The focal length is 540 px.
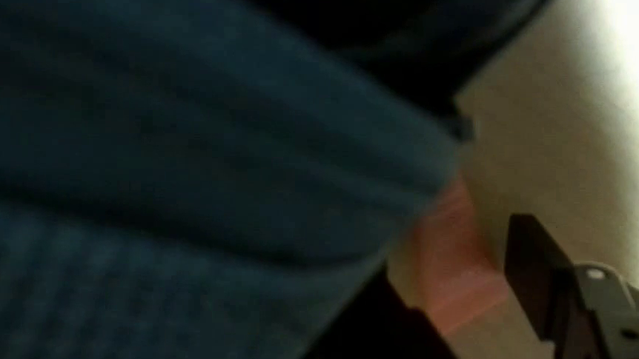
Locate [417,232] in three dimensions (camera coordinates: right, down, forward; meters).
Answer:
(0.032, 0.017, 0.172)

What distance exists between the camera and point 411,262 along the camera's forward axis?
174 mm

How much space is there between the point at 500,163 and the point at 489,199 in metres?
0.01

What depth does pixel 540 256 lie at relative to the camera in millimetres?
138

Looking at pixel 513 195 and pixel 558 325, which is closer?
pixel 558 325

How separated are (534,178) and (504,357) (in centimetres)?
6.2

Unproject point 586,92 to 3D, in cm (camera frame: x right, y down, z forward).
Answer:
(8.5, -2.8, 16.9)

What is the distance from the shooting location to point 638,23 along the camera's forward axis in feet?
0.55

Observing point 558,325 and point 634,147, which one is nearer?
point 558,325

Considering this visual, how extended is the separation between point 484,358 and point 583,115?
3.42 inches

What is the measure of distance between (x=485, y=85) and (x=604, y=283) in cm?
7.2

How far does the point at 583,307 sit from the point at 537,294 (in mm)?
33

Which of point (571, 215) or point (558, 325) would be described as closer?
point (558, 325)

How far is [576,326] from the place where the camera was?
0.361ft

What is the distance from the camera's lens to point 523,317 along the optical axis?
0.587 ft

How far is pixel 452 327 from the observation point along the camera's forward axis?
178mm

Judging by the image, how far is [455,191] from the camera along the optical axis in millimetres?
171

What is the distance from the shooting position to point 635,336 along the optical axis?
0.306 ft

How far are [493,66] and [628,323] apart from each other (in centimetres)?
9.3

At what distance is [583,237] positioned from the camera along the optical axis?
17.7cm

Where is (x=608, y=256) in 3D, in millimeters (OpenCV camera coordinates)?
(98, 26, 179)
